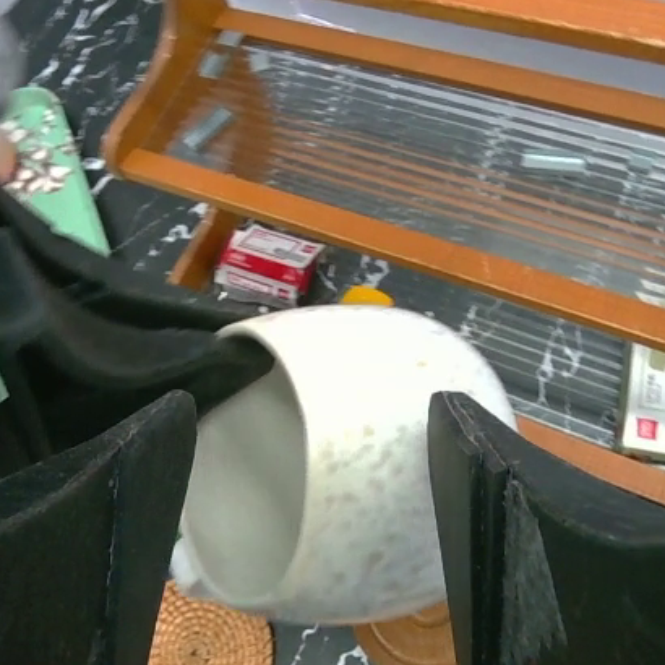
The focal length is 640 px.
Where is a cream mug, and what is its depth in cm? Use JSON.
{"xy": [308, 526], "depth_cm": 14.6}
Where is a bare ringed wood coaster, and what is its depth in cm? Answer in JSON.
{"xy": [211, 656], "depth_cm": 43.1}
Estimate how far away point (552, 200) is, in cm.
35.2
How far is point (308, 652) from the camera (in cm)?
42.6
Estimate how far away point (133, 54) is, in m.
0.674
